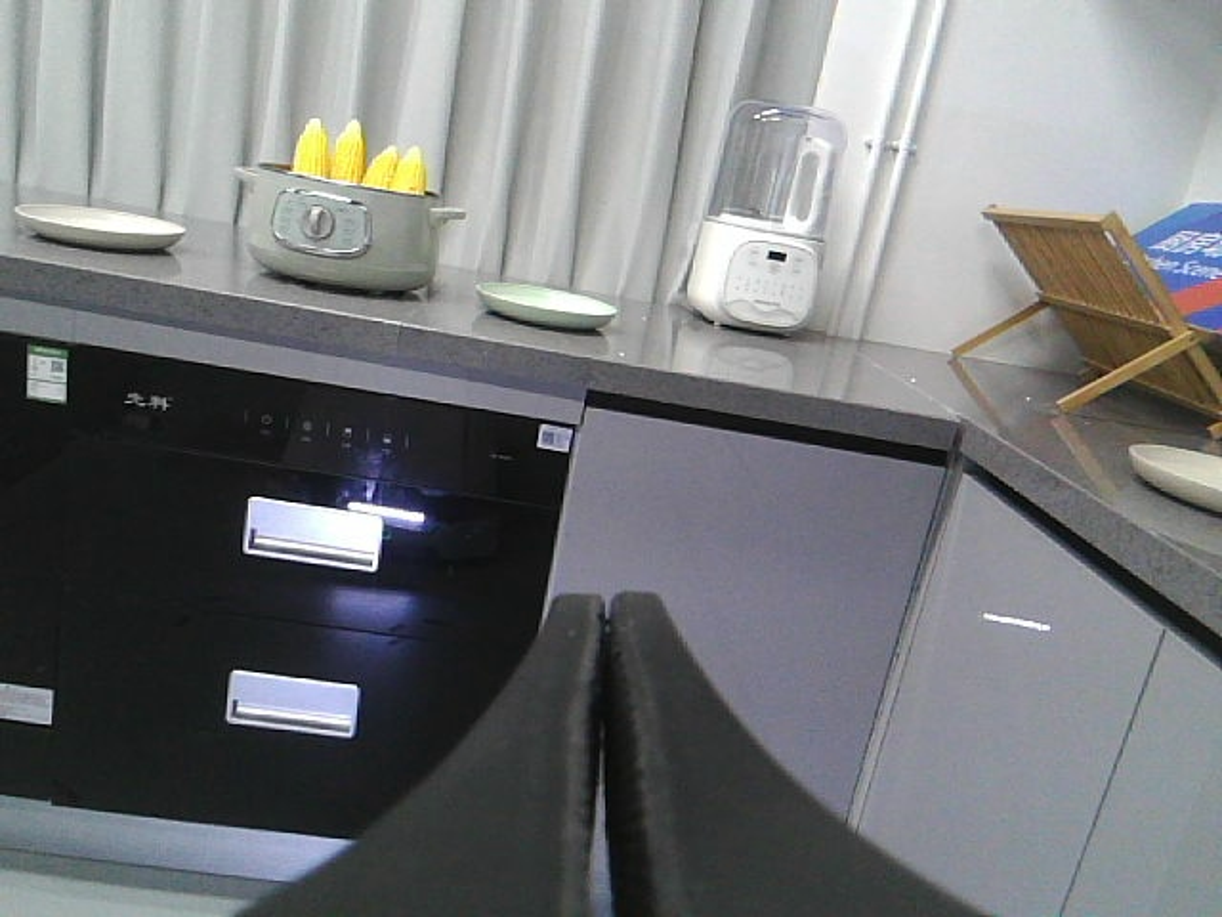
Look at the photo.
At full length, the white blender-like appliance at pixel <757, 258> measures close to 14.1 inches.
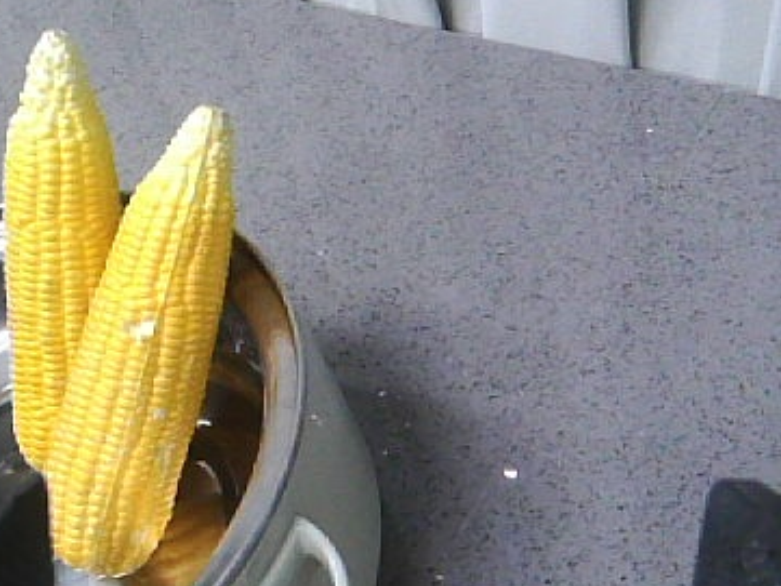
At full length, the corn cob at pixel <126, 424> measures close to 6.9 inches.
